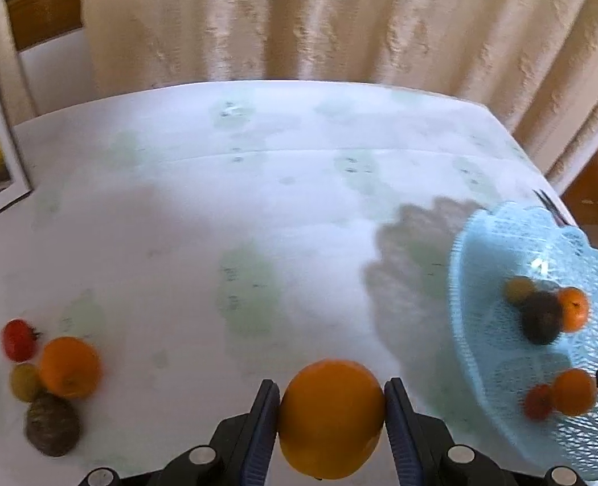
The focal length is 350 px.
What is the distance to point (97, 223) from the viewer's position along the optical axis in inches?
10.13

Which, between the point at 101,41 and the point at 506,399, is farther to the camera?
the point at 101,41

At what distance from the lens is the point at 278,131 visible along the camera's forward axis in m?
0.344

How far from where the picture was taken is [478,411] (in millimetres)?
194

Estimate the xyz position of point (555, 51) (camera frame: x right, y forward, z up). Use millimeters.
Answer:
(531, 529, 453)

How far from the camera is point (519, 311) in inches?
9.40

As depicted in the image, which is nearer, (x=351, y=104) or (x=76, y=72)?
(x=351, y=104)

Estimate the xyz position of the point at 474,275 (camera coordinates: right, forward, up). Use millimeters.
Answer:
(129, 235, -21)

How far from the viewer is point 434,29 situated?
1.961ft

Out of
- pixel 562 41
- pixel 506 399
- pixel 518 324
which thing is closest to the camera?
pixel 506 399

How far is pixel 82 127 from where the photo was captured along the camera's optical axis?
1.060 feet

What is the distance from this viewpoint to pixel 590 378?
177mm

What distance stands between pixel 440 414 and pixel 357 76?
612 millimetres

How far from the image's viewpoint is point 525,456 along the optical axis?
0.451ft

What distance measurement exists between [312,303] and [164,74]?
53.9 cm

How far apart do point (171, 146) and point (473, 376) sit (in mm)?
315

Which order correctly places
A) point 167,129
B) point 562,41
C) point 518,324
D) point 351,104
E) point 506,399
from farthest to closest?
point 562,41, point 351,104, point 167,129, point 518,324, point 506,399

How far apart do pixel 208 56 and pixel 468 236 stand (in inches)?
18.16

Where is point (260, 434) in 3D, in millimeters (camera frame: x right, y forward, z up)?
(-11, 83, -50)

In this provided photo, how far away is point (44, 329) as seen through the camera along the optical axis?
19.8cm

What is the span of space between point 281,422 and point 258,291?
0.135 m

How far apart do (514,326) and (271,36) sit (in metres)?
0.601

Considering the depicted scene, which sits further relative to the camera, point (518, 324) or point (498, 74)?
point (498, 74)
